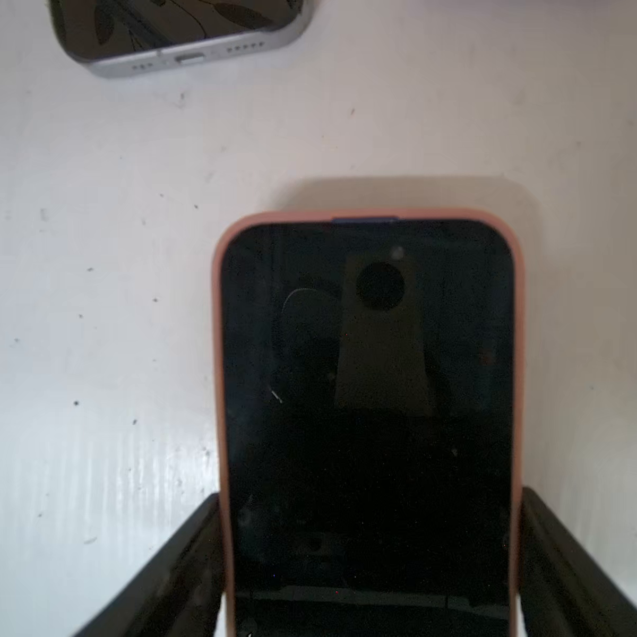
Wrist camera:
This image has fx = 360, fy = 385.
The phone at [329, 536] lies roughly 10 millimetres from the fingertips.
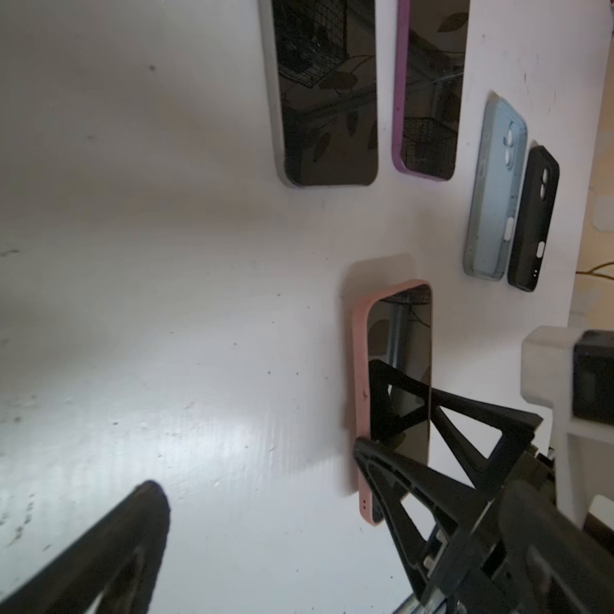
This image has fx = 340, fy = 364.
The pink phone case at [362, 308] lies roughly 125 millimetres from the fingertips.
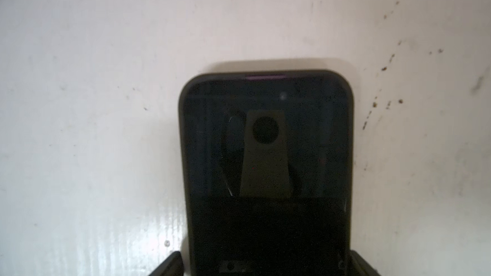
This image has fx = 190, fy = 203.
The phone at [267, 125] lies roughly 64 millimetres from the fingertips.
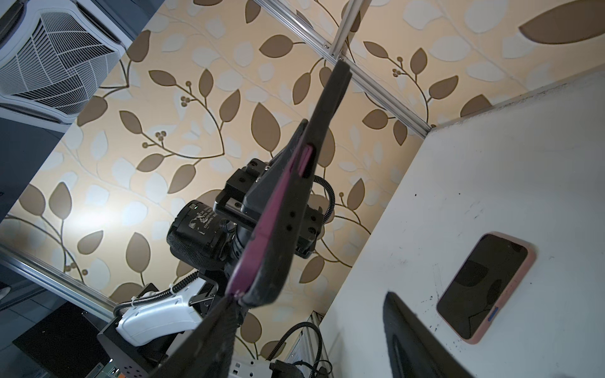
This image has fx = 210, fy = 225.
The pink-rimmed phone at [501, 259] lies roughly 356 millimetres from the fingertips.
